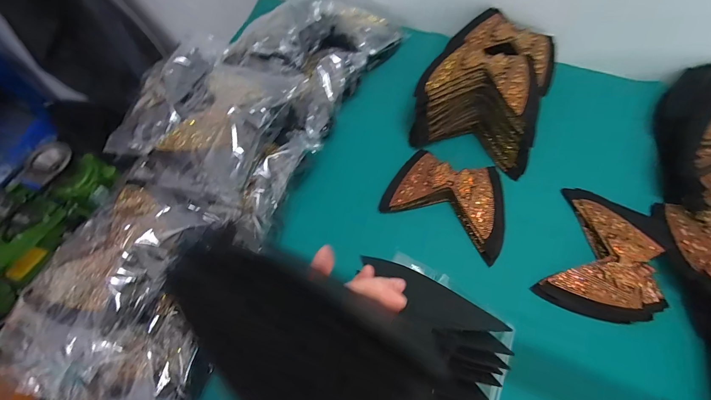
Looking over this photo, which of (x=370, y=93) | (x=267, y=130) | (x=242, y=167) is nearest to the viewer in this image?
(x=242, y=167)

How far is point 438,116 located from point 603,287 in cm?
39.4

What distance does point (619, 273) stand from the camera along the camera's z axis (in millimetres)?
509

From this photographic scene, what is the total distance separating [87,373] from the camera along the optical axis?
0.350m

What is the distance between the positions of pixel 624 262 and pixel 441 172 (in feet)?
1.053

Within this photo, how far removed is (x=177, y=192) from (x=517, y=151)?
1.895ft

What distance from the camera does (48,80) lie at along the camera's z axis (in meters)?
1.371

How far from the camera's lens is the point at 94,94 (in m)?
1.219

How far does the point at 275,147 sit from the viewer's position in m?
0.550

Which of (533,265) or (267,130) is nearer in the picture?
(267,130)

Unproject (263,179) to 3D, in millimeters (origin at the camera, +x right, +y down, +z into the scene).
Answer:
(-151, -34, 524)

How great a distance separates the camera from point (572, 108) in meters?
0.651

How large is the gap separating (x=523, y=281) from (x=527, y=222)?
0.113 meters

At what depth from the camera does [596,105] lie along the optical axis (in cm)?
64.3

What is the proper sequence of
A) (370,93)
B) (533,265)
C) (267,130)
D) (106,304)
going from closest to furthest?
(106,304) → (267,130) → (533,265) → (370,93)

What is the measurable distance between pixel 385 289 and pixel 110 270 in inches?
14.25

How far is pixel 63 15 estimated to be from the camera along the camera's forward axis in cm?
99.3

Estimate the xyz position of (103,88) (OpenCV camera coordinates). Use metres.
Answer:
(-0.976, -0.430, 1.242)

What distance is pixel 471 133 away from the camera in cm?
65.4

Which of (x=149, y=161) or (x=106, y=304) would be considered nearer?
(x=106, y=304)

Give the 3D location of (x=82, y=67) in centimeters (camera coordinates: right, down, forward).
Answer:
(-96.2, -46.5, 112.7)

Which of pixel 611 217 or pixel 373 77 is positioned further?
pixel 373 77

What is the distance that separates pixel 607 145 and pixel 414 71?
422 millimetres
